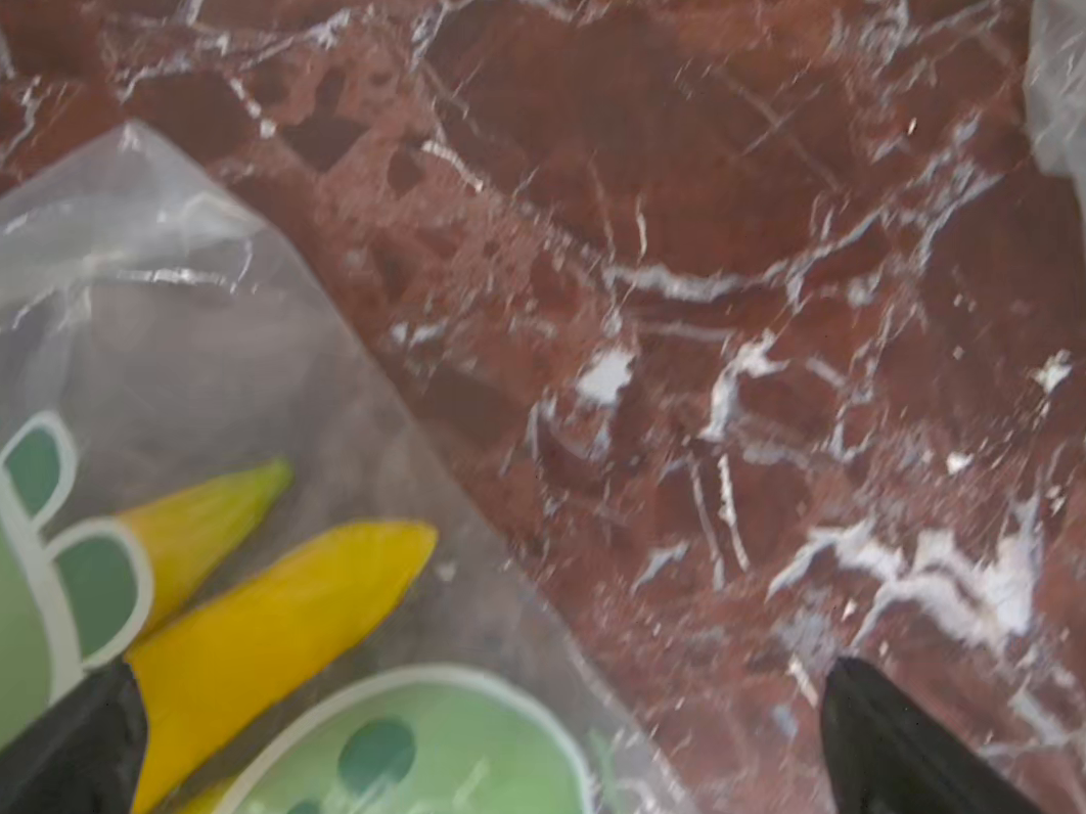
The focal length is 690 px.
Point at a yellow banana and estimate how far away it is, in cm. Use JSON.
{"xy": [255, 640], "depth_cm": 17.2}
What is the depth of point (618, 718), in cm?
19.9
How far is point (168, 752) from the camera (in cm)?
15.7
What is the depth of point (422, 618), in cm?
20.4
